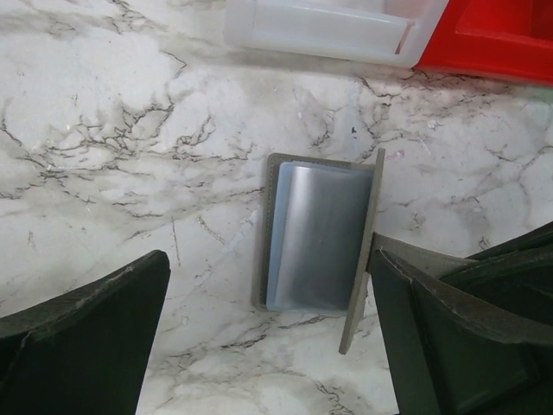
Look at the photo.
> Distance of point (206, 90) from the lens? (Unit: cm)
Depth: 24.0 centimetres.
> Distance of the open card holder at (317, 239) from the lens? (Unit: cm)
Depth: 22.7 centimetres.
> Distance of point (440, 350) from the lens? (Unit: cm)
Depth: 8.4 centimetres.
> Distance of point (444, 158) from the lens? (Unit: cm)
Depth: 27.3 centimetres.
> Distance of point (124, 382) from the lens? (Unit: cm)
Depth: 10.8 centimetres.
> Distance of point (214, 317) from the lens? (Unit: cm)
Depth: 24.7 centimetres.
